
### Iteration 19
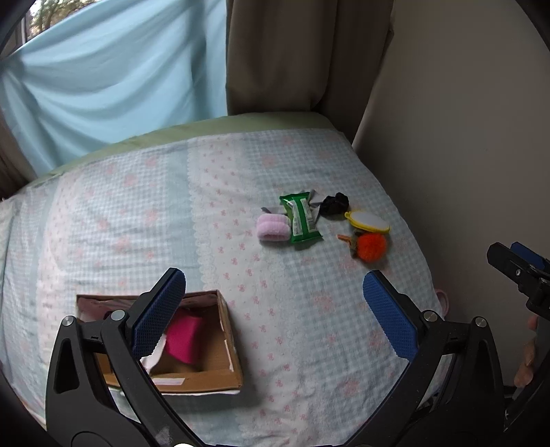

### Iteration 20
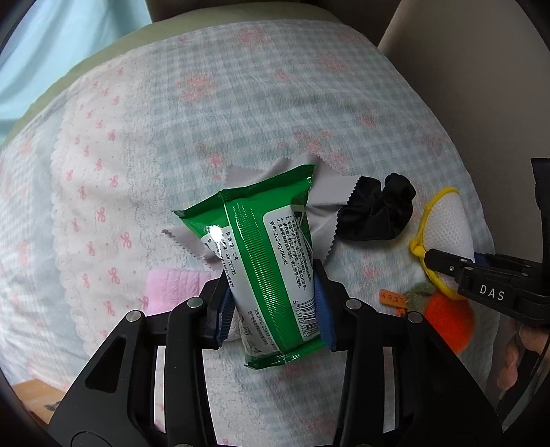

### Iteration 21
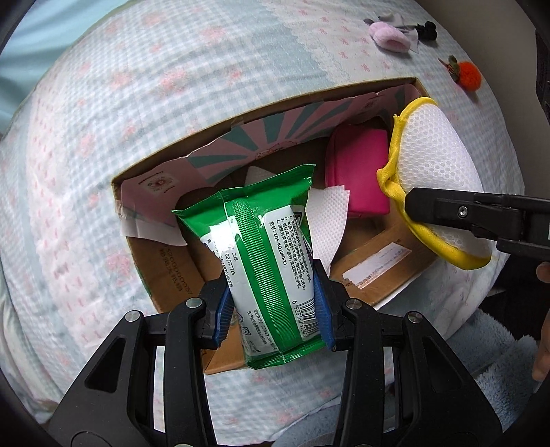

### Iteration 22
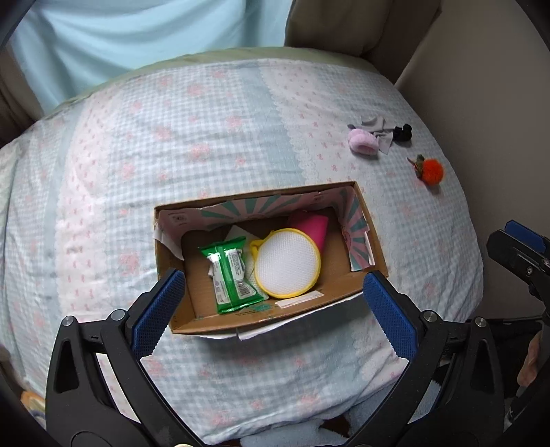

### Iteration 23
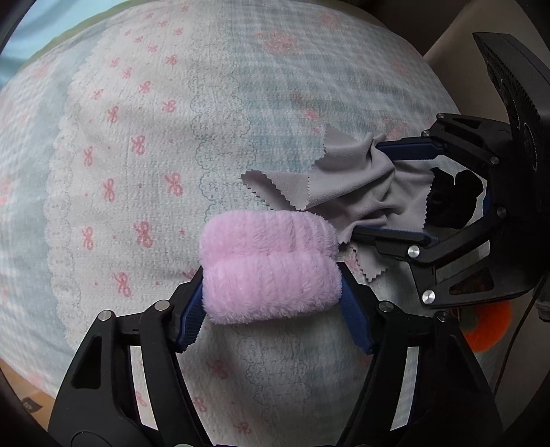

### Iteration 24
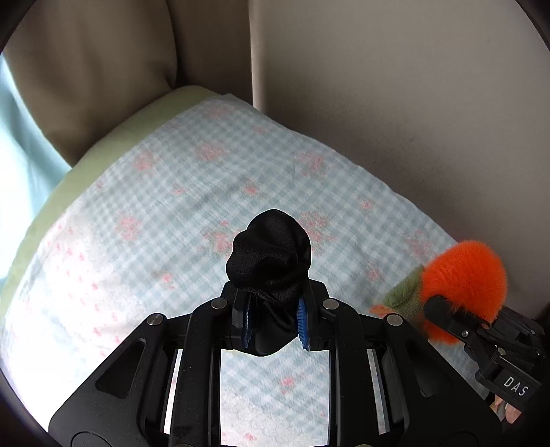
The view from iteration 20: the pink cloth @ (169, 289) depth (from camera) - 4.7 inches
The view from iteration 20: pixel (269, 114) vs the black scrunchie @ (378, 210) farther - pixel (269, 114)
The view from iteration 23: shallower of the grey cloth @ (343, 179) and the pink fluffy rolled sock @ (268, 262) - the pink fluffy rolled sock
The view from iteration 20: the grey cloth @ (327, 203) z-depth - 6.6 inches
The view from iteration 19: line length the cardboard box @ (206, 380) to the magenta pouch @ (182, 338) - 3.4 inches
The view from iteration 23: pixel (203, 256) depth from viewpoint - 3.8 inches
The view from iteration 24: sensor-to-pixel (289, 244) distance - 3.8 inches
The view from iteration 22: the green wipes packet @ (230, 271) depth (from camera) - 11.7 inches
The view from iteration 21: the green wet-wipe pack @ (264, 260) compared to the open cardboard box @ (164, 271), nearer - the green wet-wipe pack
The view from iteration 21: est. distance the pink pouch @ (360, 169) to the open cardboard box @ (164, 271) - 8.2 inches
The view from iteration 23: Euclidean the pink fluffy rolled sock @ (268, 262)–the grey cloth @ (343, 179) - 3.2 inches
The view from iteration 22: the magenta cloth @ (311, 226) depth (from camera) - 13.4 inches
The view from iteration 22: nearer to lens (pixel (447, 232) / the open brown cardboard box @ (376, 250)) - the open brown cardboard box @ (376, 250)
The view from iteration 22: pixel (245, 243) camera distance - 13.7 inches
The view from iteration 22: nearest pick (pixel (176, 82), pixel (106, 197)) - pixel (106, 197)
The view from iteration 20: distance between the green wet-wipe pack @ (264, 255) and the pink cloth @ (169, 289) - 3.1 inches
